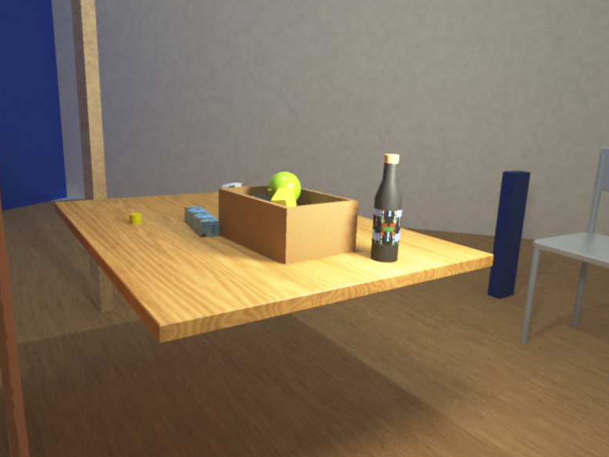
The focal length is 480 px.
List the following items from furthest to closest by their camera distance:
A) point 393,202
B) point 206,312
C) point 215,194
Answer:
point 215,194
point 393,202
point 206,312

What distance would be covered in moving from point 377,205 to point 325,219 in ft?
0.381

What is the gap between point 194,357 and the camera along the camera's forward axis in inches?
74.87

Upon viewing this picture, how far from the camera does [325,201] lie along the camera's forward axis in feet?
3.864

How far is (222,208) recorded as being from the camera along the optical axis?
121.0 centimetres

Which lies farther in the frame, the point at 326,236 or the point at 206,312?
the point at 326,236

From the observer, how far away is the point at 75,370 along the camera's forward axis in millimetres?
1778

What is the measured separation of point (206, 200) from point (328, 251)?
77.0 cm

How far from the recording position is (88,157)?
216.0 centimetres

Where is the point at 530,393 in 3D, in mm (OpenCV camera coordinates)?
(811, 591, 1726)

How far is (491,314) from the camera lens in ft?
7.945

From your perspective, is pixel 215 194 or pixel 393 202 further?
pixel 215 194

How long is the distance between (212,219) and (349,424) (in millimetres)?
797

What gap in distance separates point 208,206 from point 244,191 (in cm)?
39.3

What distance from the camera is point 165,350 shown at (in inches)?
76.77

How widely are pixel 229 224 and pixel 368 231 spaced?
0.387 meters

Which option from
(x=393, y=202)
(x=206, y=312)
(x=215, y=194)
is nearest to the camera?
(x=206, y=312)

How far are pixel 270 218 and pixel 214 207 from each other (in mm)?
603

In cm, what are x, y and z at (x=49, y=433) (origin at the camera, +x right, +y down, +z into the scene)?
(-75.4, 60.7, 143.0)

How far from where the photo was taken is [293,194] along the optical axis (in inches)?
45.18

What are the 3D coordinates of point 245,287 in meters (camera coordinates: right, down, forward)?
(-0.106, 0.107, 0.870)

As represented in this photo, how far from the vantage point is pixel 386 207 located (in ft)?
3.353
